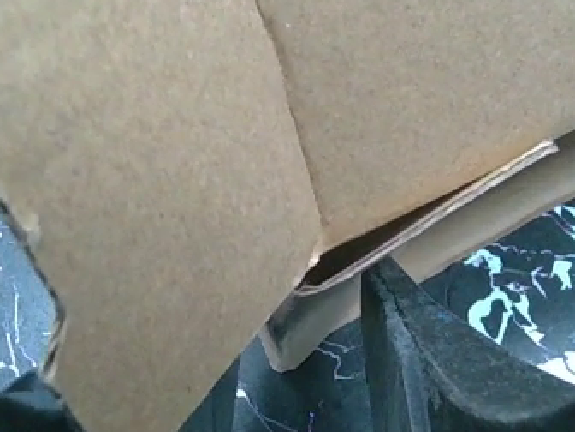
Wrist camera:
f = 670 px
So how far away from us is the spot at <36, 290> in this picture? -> Roughly 18.7 cm.
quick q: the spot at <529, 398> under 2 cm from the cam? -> Nope.
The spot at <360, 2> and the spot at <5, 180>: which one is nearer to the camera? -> The spot at <5, 180> is closer.
